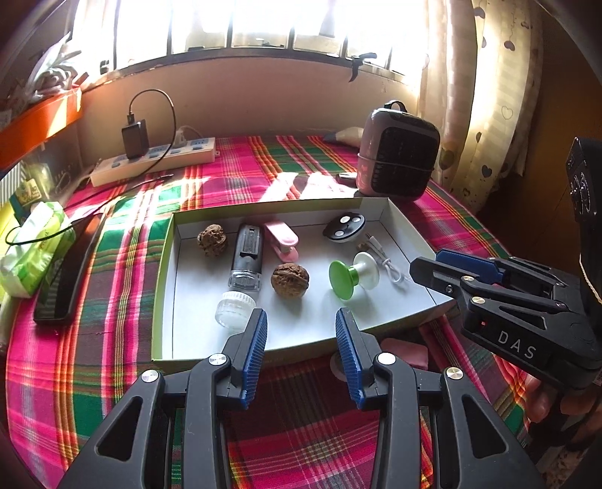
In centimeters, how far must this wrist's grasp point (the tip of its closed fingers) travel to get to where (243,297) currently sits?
4.6

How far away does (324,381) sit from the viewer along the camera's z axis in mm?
145

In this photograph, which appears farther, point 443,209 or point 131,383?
point 443,209

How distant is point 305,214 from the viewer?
0.243 meters

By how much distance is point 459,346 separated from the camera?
0.170 metres

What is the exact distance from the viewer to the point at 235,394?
6.6 cm

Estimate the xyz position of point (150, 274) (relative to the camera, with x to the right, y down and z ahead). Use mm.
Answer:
(-142, 18, 187)

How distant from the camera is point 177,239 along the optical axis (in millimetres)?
203

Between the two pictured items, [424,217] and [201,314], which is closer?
[201,314]

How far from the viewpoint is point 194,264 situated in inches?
7.87

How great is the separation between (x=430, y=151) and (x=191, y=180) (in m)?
0.345

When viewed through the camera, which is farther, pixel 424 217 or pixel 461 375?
pixel 424 217

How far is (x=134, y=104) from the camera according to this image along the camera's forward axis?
0.333m

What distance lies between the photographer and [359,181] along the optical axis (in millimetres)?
309

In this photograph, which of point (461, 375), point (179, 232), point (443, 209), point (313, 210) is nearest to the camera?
point (461, 375)

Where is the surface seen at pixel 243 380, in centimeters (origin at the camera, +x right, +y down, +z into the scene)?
(-2.0, 4.4, 7.2)

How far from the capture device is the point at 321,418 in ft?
0.414

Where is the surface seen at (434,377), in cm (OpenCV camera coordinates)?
(5.1, 4.6, 6.8)

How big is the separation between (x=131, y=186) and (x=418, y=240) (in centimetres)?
41.6

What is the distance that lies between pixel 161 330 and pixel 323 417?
12.2cm

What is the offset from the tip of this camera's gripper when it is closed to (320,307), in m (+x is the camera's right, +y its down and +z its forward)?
(0.017, 0.008, 0.056)

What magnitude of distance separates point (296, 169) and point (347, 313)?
310 mm

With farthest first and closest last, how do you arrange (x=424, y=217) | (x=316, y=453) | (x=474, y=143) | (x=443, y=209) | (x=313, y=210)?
1. (x=474, y=143)
2. (x=443, y=209)
3. (x=424, y=217)
4. (x=313, y=210)
5. (x=316, y=453)

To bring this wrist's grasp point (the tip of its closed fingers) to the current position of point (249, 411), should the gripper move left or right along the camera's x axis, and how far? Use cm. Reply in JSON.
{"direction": "left", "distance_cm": 3.3}

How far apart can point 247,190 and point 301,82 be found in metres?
0.354

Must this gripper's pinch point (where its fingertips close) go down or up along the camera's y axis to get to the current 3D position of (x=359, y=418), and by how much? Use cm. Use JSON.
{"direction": "down", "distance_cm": 7.7}

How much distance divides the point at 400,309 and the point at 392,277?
0.038m
